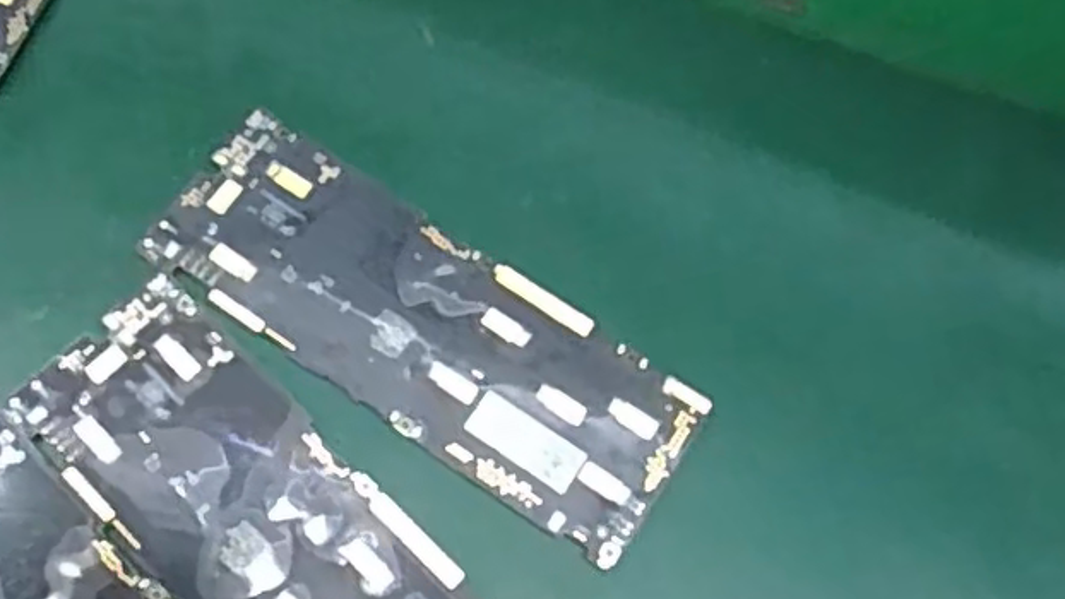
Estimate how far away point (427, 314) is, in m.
0.22
